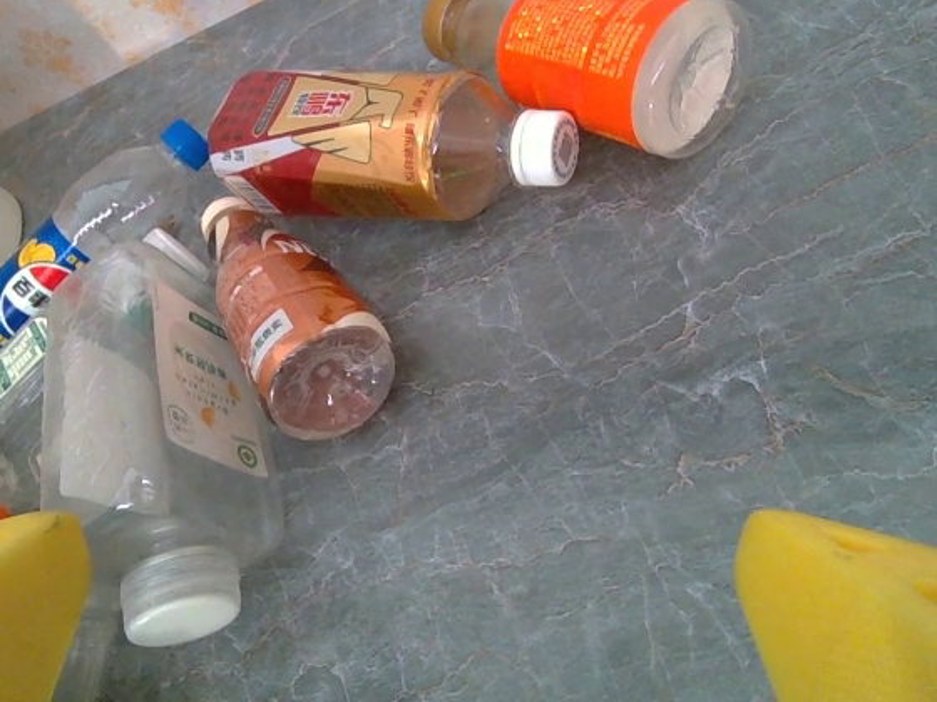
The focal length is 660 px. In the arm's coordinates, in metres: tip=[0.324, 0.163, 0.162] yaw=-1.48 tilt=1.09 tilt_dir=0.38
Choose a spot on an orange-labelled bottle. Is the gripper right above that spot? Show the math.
Orange-labelled bottle: pixel (601, 40)
Where the gripper would land: (640, 628)
Error right in the image ≈ 0.034 m (measured in the arm's xy plane; from this camera angle, the point appears left of the landing spot)
Error up in the image ≈ 0.188 m
Image right, in the arm's axes = (cos(yaw), sin(yaw)) = (cos(-1.48), sin(-1.48)) = (0.091, -0.996)
Image up, in the arm's axes = (-sin(yaw), cos(yaw)) = (0.996, 0.091)
Move = error right · image right + error up · image up = 0.034 · (0.091, -0.996) + 0.188 · (0.996, 0.091) = (0.190, -0.017) m
New position = tip + move = (0.324, 0.163) + (0.190, -0.017) = (0.514, 0.146) m
Distance to move = √(0.190² + (-0.017)²) = 0.191 m
Lined up (within 0.02 m)? 0.191 ≥ 0.02, so no
